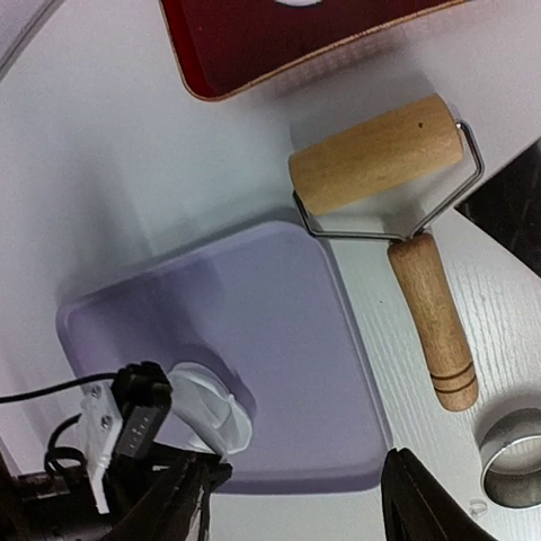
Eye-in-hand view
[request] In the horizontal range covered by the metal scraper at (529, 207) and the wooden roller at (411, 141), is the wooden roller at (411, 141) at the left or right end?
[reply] left
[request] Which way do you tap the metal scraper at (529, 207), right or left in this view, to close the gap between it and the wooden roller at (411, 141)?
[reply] left
